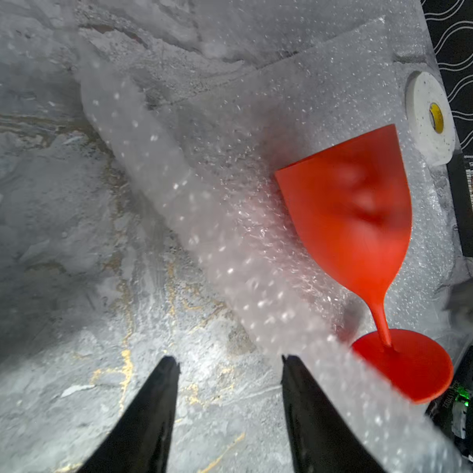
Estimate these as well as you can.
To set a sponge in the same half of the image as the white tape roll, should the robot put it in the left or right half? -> right
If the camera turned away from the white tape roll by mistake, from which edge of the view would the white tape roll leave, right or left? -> right
